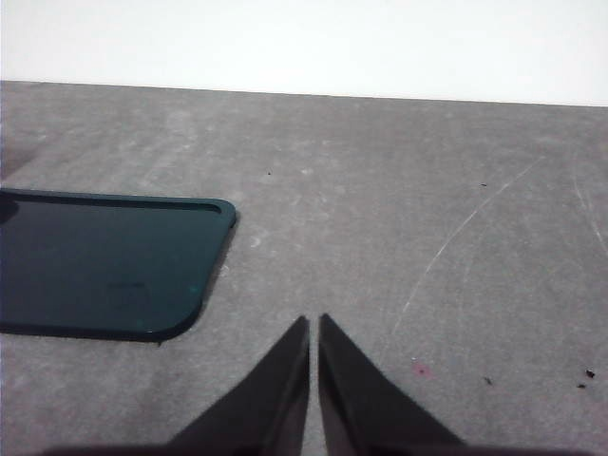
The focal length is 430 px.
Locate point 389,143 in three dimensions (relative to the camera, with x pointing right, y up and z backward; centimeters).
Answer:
(9.7, 10.2, -52.9)

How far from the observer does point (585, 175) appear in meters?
0.468

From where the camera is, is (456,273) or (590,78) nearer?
(456,273)

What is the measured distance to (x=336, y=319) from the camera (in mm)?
281

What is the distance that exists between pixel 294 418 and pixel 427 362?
18.2 cm

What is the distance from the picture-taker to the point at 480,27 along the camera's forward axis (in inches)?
24.14

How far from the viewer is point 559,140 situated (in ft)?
1.805

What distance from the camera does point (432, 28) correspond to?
2.035ft

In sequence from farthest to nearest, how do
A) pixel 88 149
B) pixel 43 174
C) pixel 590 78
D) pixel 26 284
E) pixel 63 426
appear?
pixel 590 78, pixel 88 149, pixel 43 174, pixel 26 284, pixel 63 426

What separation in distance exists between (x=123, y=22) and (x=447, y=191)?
550mm

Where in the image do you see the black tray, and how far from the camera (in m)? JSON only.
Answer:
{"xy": [105, 261], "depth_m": 0.322}

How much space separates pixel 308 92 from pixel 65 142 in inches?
13.94

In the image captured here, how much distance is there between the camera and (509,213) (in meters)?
0.399

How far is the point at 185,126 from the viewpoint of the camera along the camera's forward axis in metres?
0.561

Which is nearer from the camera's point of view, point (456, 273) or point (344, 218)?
point (456, 273)

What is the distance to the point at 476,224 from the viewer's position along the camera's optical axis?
0.380 metres

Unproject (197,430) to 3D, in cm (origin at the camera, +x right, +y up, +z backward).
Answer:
(-1.9, -3.3, -7.0)

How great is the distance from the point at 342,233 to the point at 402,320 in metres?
0.106
